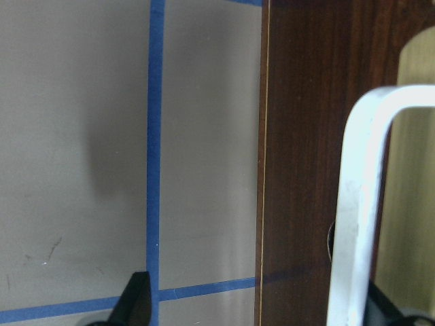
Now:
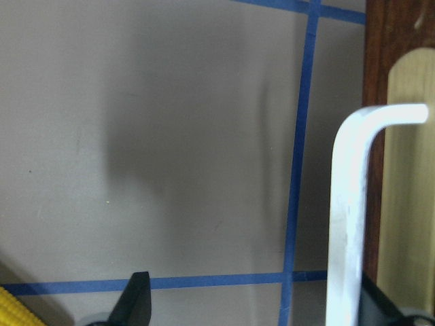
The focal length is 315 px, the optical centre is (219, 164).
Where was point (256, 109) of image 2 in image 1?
[91, 106]
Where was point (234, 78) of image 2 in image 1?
[56, 68]
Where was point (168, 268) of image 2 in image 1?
out of view
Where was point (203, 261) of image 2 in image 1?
[39, 290]
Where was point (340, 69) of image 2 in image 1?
[201, 55]
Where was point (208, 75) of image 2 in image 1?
[18, 65]
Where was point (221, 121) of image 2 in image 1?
[44, 121]
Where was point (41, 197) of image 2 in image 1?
out of view
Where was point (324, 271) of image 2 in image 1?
[198, 286]
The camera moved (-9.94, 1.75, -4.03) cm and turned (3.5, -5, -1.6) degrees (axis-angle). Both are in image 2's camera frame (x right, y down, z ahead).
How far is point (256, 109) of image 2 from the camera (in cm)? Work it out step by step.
In image 1: (91, 106)
Lens distortion: small
Corrected for the turn = (91, 106) rotated by (-3.5, 5, 1.6) degrees = (124, 124)
Disparity in x = 124 − 256 = -132 px
Pixels from centre = 124 − 219 = -95 px
Depth = (focal length × move right − pixels from centre × move ahead) / disparity = (315 × (-9.94) − (-95) × (-4.03)) / (-132) = (-3131.1 − 382.85) / (-132) = -3513.95 / (-132) = 26.6 cm
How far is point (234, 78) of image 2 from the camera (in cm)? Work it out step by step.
In image 1: (56, 68)
Lens distortion: small
Corrected for the turn = (56, 68) rotated by (-3.5, 5, 1.6) degrees = (94, 88)
Disparity in x = 94 − 234 = -140 px
Pixels from centre = 94 − 219 = -125 px
Depth = (focal length × move right − pixels from centre × move ahead) / disparity = (315 × (-9.94) − (-125) × (-4.03)) / (-140) = (-3131.1 − 503.75) / (-140) = -3634.85 / (-140) = 26.0 cm
